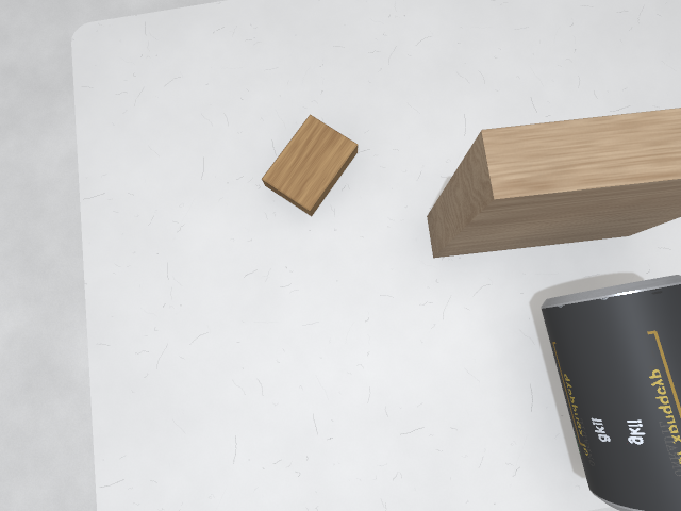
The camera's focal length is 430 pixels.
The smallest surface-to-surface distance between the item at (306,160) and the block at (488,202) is 6.5 centimeters.
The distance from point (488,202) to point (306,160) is 14.7 centimeters.
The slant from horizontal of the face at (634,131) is 0 degrees.
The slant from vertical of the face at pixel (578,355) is 23 degrees.
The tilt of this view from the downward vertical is 11 degrees.
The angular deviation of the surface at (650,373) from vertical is 68 degrees.
